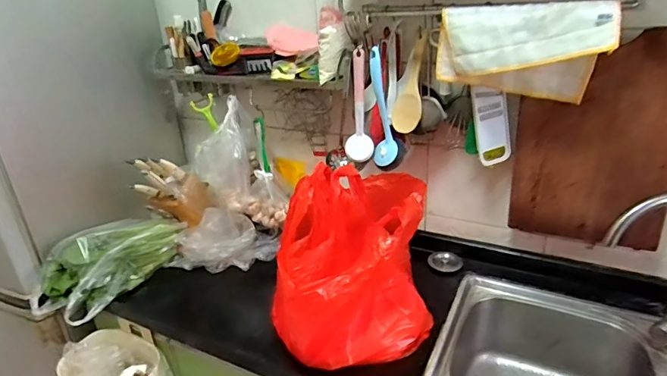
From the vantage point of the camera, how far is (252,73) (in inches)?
48.67

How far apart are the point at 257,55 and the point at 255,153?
0.27 meters

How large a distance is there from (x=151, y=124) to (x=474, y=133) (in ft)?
3.79

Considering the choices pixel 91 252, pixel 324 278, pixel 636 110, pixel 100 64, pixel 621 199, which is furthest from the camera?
pixel 100 64

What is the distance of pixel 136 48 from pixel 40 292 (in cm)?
83.7

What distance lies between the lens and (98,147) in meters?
1.54

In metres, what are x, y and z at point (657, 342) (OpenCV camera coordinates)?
(0.673, 0.321, 0.918)

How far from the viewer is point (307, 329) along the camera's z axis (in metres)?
0.84

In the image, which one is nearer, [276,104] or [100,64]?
[276,104]

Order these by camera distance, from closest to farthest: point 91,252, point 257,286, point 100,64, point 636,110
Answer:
point 636,110 < point 91,252 < point 257,286 < point 100,64

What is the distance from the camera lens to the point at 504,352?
117.3 centimetres

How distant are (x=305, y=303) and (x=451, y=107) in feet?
2.02

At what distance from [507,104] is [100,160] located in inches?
52.09

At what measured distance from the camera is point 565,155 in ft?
3.22

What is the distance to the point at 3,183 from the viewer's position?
1.05 m

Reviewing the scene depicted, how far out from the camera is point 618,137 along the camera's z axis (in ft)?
2.98

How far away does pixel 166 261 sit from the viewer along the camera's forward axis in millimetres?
1248

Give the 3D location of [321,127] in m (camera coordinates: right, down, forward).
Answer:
(-0.035, -0.180, 1.316)

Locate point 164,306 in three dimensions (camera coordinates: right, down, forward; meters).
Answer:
(-0.463, 0.326, 1.213)

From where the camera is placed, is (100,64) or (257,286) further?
(100,64)

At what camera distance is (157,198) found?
125.5 cm

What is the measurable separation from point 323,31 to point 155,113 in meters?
0.84

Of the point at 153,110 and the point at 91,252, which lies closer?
the point at 91,252
